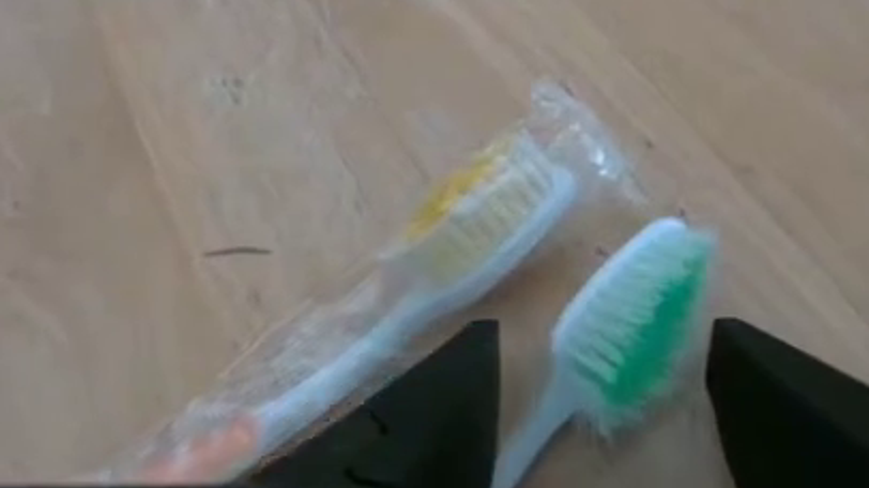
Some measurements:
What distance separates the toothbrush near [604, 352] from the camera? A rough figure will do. That's 4 inches.
